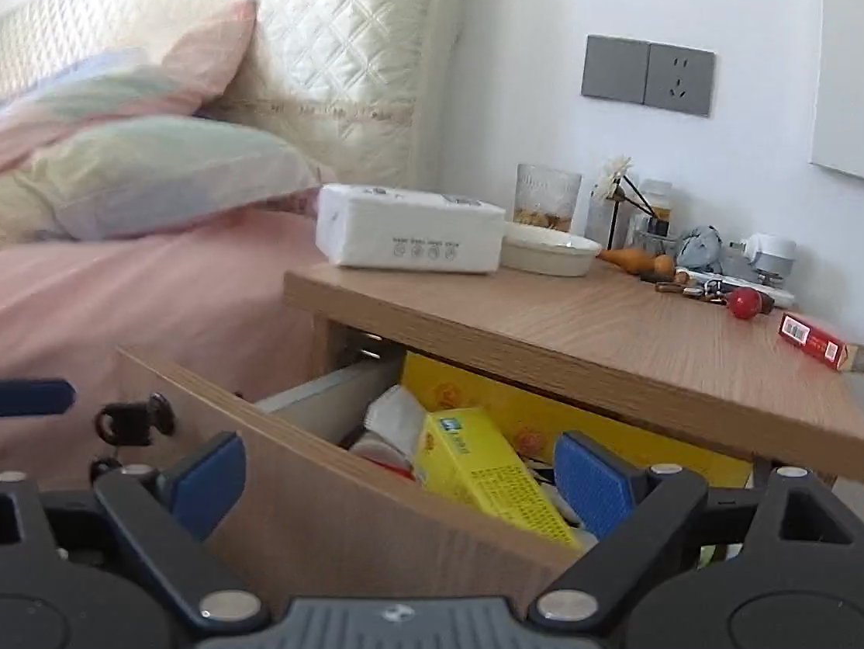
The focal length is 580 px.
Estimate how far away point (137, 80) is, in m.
0.630
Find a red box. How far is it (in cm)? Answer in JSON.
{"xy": [858, 359], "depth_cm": 31.9}
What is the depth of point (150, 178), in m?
0.494
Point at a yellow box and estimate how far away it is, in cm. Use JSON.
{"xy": [530, 422], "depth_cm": 39.4}
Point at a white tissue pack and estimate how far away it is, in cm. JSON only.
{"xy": [367, 226], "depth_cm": 41.8}
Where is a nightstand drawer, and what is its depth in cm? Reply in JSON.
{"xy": [319, 520], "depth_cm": 22.4}
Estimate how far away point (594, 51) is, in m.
0.669
